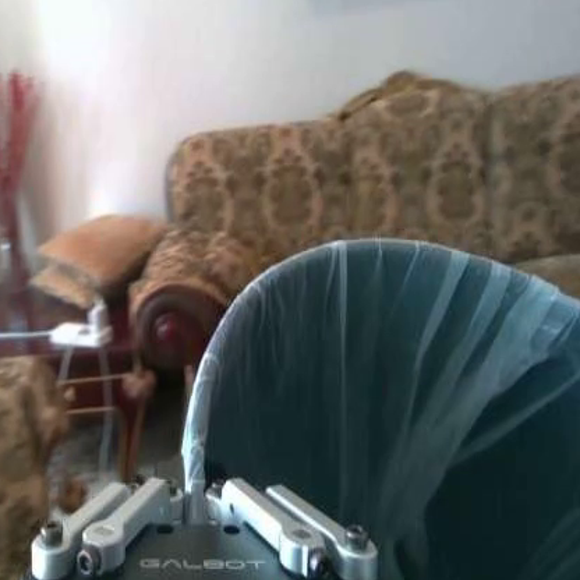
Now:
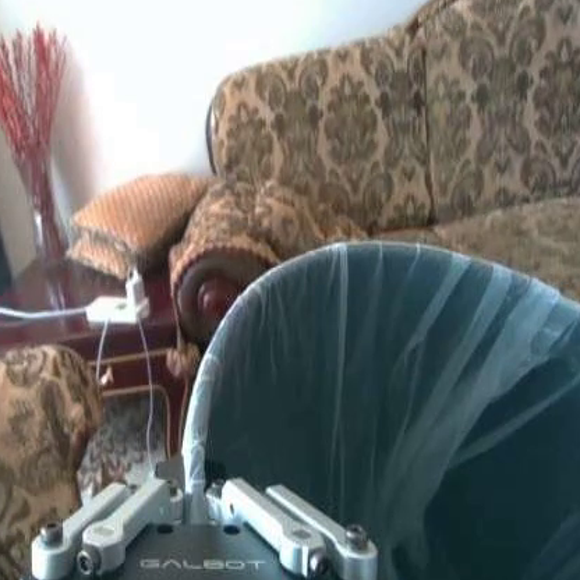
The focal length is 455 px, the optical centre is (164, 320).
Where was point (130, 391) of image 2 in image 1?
[88, 411]
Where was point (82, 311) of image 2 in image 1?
[46, 334]
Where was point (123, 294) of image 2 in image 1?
[85, 322]
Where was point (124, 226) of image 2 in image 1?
[89, 260]
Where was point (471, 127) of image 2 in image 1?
[388, 205]
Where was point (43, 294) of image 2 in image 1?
[6, 318]
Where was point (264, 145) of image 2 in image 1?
[217, 201]
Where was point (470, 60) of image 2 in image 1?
[387, 150]
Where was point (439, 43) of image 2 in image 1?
[364, 133]
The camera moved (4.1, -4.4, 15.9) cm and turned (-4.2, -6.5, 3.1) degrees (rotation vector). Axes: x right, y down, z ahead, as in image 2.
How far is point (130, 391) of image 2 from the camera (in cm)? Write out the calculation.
In image 1: (88, 411)
Lens distortion: small, but non-square pixels can throw off triangulation
Depth: about 154.2 cm
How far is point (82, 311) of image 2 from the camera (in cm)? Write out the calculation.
In image 1: (46, 334)
Lens distortion: small
With the camera's turn undone = (46, 334) rotated by (4.2, 6.5, -3.1) degrees = (100, 306)
Parallax in x = 100 - 82 = 18 px
Pixels from centre = 100 - 164 = -64 px
Depth = (focal length * move right - pixels from centre * move ahead) / parallax = (455 * 4.1 - (-64) * 15.9) / 18 = (1865.5 - (-1017.6)) / 18 = 2883.1 / 18 = 160.2 cm
